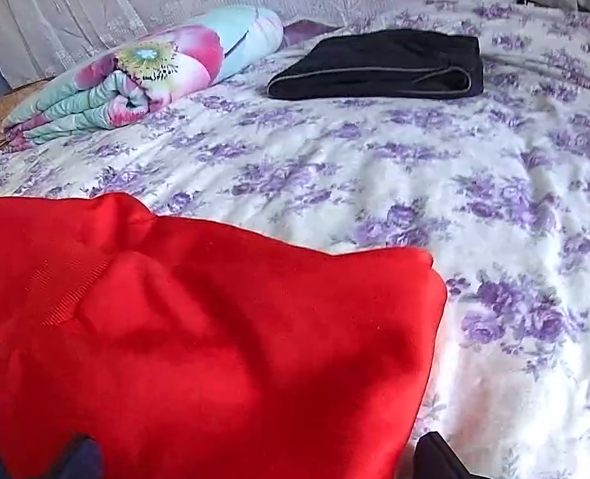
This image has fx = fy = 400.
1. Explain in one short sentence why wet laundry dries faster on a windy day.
Wind carries away the moist air around the laundry, so water evaporates faster.
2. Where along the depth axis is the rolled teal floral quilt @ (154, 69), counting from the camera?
478 millimeters
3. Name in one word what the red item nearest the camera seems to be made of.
Fabric
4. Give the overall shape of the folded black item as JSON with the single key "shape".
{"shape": "rectangular"}
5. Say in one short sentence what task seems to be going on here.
Clothes seem to be being folded on a bed.
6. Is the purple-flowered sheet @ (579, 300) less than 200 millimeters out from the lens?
yes
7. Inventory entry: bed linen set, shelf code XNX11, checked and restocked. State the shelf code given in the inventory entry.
Shelf code XNX11
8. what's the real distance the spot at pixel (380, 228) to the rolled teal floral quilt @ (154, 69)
423 millimeters
